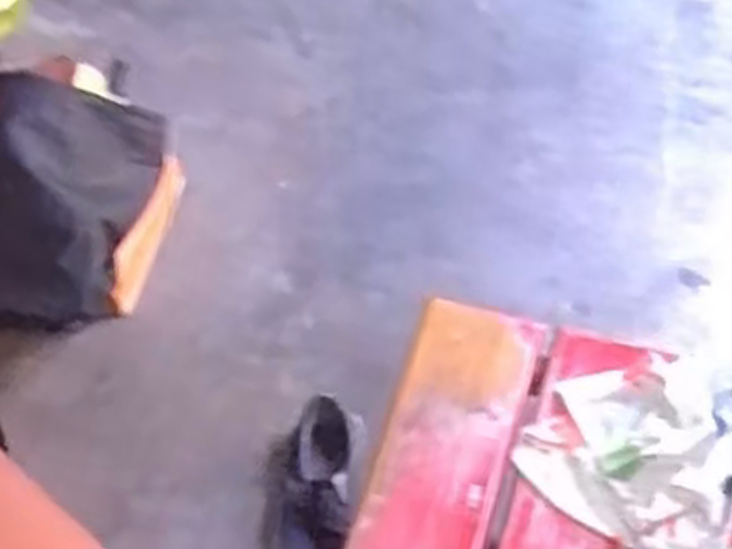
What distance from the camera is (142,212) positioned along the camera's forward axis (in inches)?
64.59

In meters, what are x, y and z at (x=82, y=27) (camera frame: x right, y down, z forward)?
(-0.446, -0.391, 2.029)

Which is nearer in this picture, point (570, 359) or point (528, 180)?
point (570, 359)

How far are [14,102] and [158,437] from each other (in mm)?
462

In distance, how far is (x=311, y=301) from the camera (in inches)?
65.74

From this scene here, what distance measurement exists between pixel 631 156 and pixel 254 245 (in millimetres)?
551

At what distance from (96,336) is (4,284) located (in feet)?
0.609

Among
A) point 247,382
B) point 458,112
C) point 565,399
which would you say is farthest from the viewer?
point 458,112

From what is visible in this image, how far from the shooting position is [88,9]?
6.707 feet

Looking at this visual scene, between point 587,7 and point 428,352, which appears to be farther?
point 587,7

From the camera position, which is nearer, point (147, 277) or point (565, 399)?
point (565, 399)

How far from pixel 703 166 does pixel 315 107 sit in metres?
0.596

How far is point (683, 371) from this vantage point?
3.435 feet

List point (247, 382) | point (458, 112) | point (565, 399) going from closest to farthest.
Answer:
1. point (565, 399)
2. point (247, 382)
3. point (458, 112)

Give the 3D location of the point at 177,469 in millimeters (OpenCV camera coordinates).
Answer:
(-240, 250, 1578)

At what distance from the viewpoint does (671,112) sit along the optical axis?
5.694 feet

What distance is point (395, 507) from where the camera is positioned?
1.040m

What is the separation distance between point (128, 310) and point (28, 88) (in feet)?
1.023

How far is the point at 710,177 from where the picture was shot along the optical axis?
1633 millimetres

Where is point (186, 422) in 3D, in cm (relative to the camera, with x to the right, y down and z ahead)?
(-23.5, 19.5, 162.5)

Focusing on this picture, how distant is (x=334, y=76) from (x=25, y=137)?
0.499m

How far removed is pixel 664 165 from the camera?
168.0cm

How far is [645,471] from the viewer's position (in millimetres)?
1002
